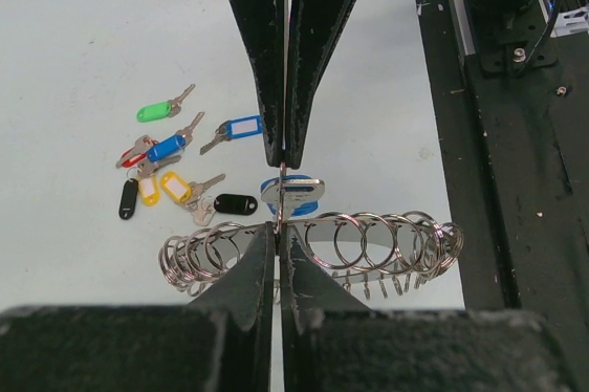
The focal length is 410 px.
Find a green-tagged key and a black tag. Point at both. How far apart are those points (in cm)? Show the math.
Green-tagged key: pixel (170, 108), depth ≈ 51.0 cm
Black tag: pixel (226, 204), depth ≈ 43.3 cm
Difference across the image ≈ 14.1 cm
Depth difference = 51.0 − 43.3 = 7.7 cm
Straight-line distance = √(difference across the image² + depth difference²) = √(14.1² + 7.7²) = 16.1 cm
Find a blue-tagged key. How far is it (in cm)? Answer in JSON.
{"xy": [242, 127], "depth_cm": 46.9}
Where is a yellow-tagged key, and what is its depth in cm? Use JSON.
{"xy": [177, 189], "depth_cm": 45.7}
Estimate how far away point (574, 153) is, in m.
0.366
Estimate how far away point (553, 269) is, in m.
0.332
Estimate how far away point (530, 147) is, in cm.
37.8
